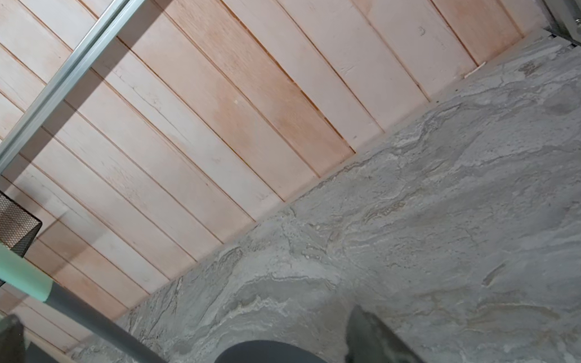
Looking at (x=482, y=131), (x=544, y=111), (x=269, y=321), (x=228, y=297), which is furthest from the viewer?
(x=228, y=297)

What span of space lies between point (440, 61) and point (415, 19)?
68 mm

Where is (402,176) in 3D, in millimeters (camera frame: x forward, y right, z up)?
(532, 130, 10)

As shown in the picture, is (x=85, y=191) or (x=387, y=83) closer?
(x=387, y=83)

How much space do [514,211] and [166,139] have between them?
441mm

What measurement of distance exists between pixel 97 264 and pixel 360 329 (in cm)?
77.4

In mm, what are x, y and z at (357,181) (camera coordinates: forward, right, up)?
(575, 84, 4)

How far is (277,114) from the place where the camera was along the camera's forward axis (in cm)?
57.8

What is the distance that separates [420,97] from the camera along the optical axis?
58.4 centimetres

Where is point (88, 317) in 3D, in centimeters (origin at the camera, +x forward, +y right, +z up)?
(20.6, -11.6, -7.3)

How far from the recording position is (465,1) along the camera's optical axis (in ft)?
1.680

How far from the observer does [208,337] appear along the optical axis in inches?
23.41

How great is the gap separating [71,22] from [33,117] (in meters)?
0.156

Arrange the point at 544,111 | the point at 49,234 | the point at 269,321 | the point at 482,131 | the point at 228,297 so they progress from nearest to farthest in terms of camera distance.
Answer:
1. the point at 544,111
2. the point at 482,131
3. the point at 269,321
4. the point at 228,297
5. the point at 49,234

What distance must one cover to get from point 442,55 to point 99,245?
66.3 cm

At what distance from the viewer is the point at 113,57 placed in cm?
49.7

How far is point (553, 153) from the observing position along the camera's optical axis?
1.424 feet

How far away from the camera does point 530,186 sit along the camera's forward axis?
0.431 metres

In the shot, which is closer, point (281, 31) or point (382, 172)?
point (281, 31)

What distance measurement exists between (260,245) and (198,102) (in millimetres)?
235

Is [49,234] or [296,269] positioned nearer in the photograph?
[296,269]

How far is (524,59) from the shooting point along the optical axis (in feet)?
1.679

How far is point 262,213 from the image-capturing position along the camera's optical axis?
2.270 feet
